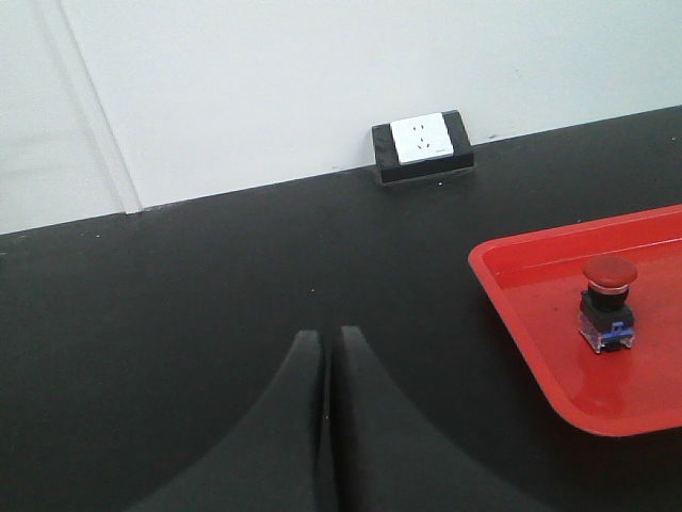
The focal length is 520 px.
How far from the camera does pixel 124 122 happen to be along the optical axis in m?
0.859

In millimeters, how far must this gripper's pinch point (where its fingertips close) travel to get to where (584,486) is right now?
315

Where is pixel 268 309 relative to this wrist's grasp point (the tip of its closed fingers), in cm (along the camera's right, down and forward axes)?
(-7.0, 5.7, 47.3)

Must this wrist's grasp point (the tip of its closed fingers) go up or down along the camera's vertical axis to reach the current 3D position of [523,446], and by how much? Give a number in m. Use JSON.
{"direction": "down", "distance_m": 0.124}

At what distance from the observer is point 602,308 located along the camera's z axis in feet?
1.400

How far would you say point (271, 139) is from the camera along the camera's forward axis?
0.885 m

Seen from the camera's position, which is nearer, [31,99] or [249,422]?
[249,422]

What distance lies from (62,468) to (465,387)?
346mm

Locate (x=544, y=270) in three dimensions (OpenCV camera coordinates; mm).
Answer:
(223, 40, 554)

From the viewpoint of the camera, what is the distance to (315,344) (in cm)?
10.5

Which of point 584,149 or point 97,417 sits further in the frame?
point 584,149

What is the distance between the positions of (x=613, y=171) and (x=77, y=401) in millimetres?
712

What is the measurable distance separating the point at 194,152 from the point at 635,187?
657 millimetres

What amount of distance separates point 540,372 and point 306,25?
615 millimetres

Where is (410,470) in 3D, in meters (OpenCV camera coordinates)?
(0.010, 0.030, 0.066)

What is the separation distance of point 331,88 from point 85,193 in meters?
0.460

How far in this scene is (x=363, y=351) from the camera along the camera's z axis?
102mm

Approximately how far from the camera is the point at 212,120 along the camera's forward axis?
0.865 m

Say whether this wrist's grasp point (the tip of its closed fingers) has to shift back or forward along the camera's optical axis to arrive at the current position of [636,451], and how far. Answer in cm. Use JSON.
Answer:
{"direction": "forward", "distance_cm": 24.3}

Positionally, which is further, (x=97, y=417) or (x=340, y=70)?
(x=340, y=70)

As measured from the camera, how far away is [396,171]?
82.2 centimetres

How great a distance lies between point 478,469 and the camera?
6.6 centimetres

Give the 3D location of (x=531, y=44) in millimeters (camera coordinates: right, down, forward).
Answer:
(314, -294, 831)

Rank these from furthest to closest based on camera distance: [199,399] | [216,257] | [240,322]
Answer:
[216,257] > [240,322] > [199,399]

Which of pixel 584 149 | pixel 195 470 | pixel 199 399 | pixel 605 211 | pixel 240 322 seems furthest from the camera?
pixel 584 149

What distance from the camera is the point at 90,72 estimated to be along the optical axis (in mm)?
818

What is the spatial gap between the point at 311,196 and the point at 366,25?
0.274 metres
